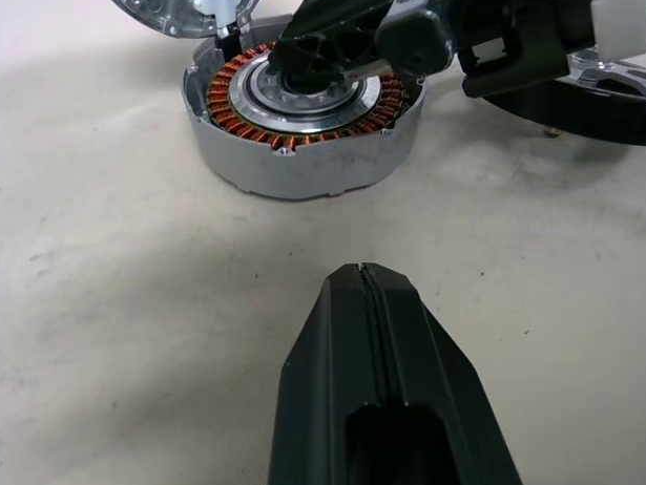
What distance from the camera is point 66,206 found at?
15.4cm

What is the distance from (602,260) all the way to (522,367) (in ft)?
0.169

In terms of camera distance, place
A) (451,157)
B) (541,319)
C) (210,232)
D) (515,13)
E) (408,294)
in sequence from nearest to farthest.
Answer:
(408,294) < (515,13) < (541,319) < (210,232) < (451,157)

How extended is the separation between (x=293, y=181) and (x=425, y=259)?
5.2 centimetres

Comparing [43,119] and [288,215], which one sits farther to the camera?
[43,119]

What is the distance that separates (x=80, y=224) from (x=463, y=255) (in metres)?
0.135

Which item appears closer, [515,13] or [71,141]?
[515,13]

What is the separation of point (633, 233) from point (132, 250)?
6.85 inches

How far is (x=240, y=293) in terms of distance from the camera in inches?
5.17

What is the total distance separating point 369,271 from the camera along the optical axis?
0.094 meters

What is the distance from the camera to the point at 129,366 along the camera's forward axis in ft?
0.385

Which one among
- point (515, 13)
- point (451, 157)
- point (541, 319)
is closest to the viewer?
point (515, 13)

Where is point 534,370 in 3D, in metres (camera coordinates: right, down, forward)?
(0.059, 0.036, 0.117)

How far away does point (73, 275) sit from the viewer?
135 millimetres

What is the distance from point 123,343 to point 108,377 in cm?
1.0

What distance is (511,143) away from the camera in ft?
0.564

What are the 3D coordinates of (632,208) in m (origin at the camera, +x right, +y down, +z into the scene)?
(0.114, -0.013, 0.151)

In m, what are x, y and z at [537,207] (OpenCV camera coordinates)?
(0.079, -0.013, 0.152)

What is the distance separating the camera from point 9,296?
13.1 centimetres

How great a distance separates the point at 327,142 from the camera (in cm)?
13.1

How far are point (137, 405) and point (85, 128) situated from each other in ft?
0.423

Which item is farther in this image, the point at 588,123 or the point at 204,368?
the point at 588,123

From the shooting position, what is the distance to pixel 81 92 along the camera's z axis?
0.643 ft
